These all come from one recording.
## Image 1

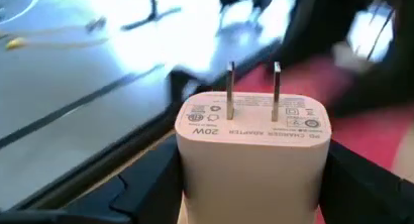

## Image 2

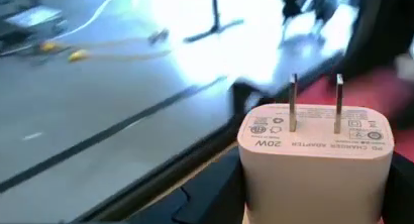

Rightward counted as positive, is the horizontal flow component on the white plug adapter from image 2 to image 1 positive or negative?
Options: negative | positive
negative
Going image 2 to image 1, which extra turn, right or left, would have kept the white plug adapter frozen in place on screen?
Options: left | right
left
